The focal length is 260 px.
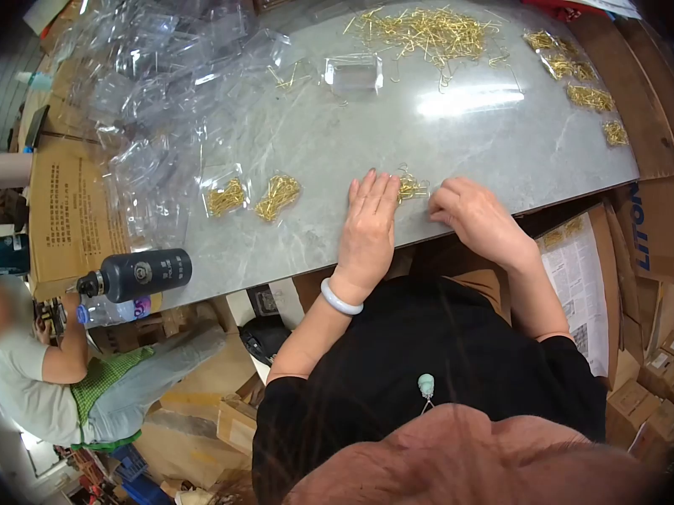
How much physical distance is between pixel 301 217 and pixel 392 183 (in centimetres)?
13.8

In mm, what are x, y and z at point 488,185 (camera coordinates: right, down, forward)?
(215, -97, 316)

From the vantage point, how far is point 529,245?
23.8 centimetres

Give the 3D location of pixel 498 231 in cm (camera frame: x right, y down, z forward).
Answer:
(17.7, -2.4, 24.4)

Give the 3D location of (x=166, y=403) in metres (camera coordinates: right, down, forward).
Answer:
(-1.272, 1.115, 1.372)

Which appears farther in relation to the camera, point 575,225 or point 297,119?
point 575,225

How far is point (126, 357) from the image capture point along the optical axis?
58.3 centimetres

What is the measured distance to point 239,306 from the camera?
71.2 cm

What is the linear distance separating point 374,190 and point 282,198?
13.2cm

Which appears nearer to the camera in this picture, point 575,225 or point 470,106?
point 470,106

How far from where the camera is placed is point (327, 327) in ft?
1.072

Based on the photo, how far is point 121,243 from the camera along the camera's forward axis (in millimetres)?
366

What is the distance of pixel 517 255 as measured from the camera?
0.785ft

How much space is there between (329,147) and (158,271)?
1.049 feet

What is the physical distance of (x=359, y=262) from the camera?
30.9 centimetres

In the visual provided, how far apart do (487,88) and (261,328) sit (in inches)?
29.49

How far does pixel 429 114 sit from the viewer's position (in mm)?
324

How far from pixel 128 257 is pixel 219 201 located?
0.567 feet

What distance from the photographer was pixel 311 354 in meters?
0.320

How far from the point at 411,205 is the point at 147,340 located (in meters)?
1.520
